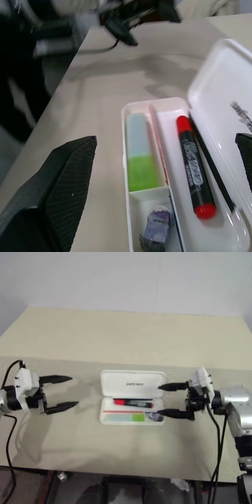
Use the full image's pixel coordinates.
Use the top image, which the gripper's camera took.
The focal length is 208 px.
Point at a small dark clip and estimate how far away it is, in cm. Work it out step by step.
Position in the image: (156, 228)
Endpoints: (145, 228), (168, 234)
Apparent span = √((168 - 145)² + (234 - 228)²) = 24 px
True span ≈ 1.5 cm
Depth = focal length × true span / apparent span = 208 × 1.5 / 24 = 13.0 cm
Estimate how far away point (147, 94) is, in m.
0.30
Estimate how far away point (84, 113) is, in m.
0.27
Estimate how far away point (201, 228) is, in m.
0.14
